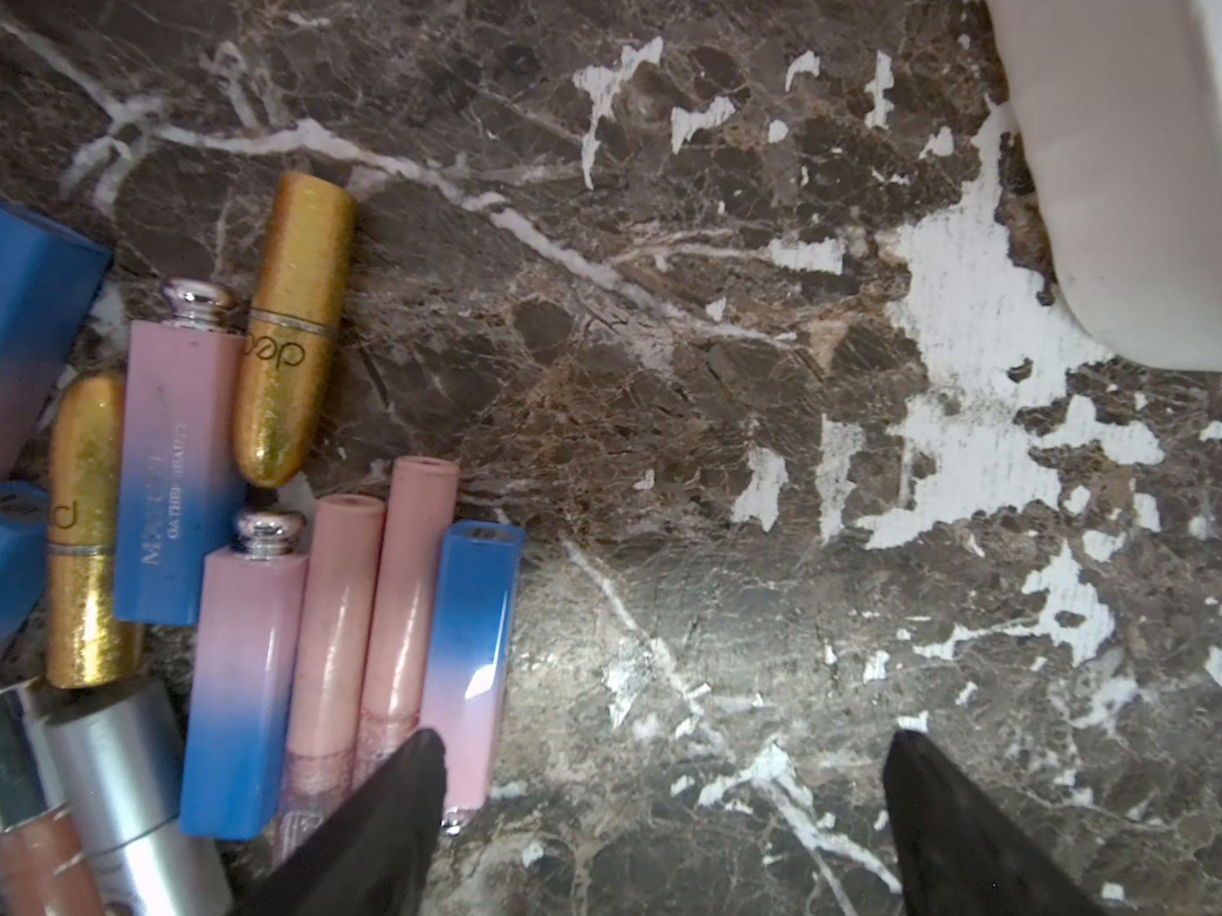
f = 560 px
**Question:** To slide the marble horizontally in the image until it touches the gold lipstick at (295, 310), which way does the marble move, left or right?
**Answer:** left

**Question:** If the image were flipped horizontally, which would be further left, the marble or the gold lipstick?
**Answer:** the marble

